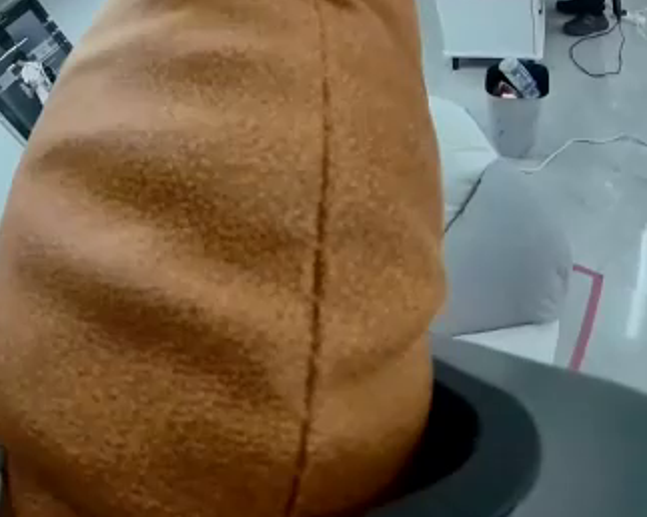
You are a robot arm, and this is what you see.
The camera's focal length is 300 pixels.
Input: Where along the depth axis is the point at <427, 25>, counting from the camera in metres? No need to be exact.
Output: 1.9 m
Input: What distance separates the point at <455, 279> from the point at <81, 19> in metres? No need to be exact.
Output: 5.6 m
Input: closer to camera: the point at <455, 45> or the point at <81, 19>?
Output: The point at <455, 45>
